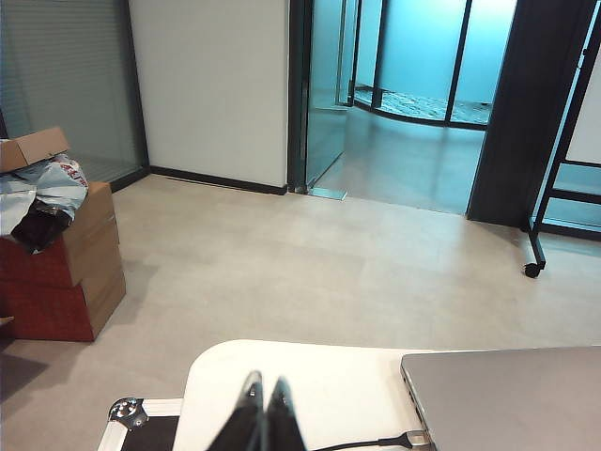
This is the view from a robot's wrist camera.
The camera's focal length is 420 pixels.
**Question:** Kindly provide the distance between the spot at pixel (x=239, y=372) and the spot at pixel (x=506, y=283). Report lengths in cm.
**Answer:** 166.9cm

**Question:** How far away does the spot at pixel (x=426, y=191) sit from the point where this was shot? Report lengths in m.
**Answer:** 2.751m

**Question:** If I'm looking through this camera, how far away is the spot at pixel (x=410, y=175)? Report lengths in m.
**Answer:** 3.009m

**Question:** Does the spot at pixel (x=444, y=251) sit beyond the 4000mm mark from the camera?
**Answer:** Nope

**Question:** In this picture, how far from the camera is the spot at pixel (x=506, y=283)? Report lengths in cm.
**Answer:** 181.3cm

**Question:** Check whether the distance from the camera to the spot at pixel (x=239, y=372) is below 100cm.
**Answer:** Yep

